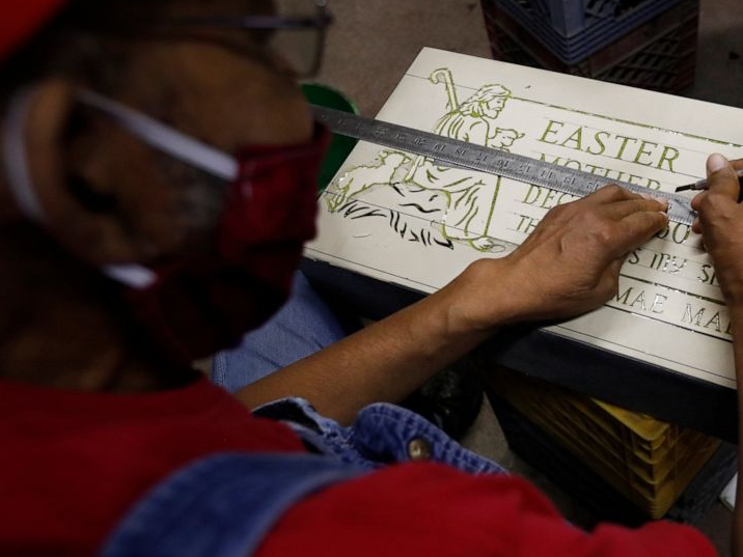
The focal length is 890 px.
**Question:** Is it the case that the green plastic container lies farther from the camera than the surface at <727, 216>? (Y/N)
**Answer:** Y

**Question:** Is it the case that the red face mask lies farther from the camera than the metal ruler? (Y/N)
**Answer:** N

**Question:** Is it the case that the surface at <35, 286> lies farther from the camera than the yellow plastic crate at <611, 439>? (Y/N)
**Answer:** N

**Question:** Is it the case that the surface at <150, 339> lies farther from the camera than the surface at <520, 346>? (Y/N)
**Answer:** N

